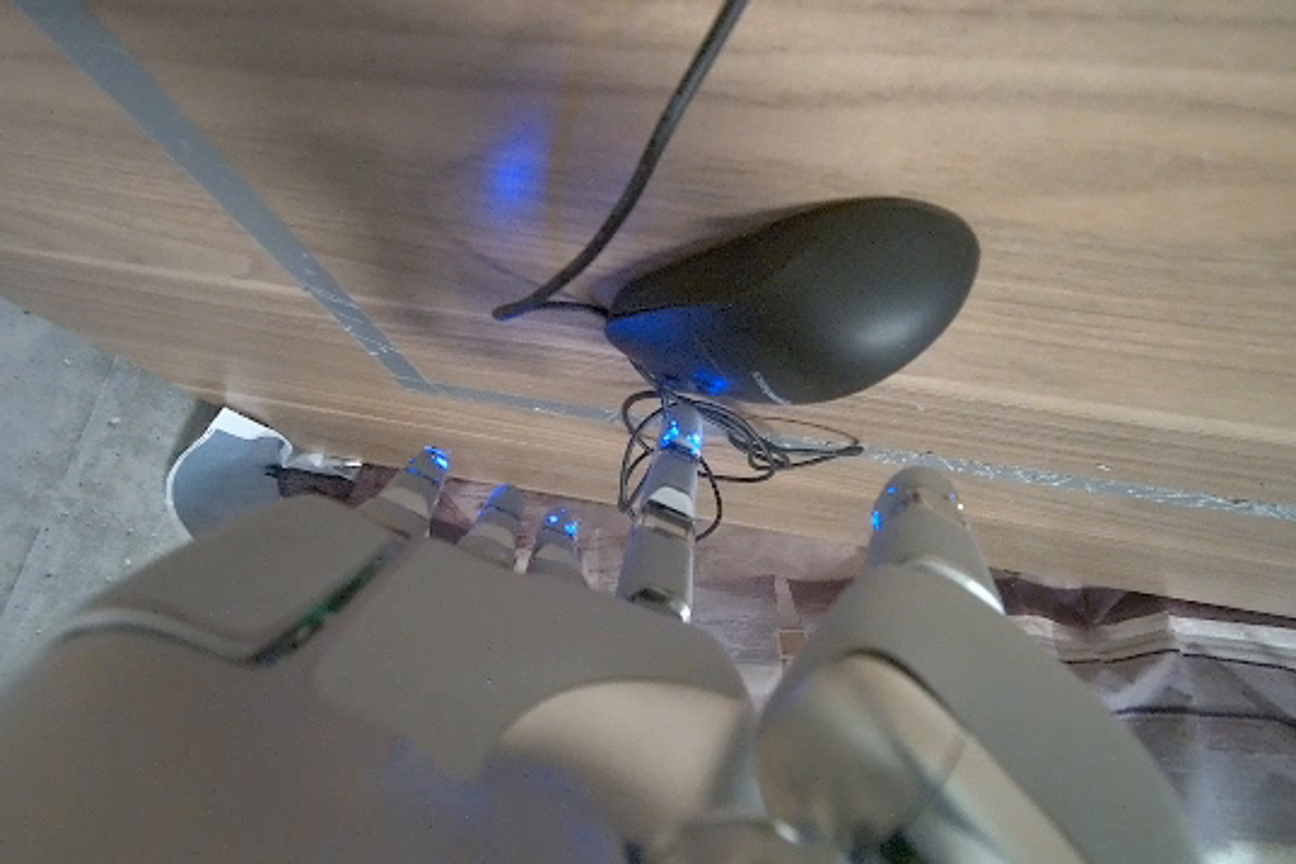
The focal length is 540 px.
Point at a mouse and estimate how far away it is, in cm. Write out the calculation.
Position in the image: (792, 312)
Edges: (766, 224), (835, 397)
Size in the image = √((835 − 766)² + (397 − 224)²) = 186 px
True size ≈ 4.8 cm
Distance from the camera = focal length × true size ÷ size in the image = 540 × 4.8 ÷ 186 = 13.9 cm
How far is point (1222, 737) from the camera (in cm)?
46.8
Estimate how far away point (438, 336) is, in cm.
24.1
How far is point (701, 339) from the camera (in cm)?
15.3
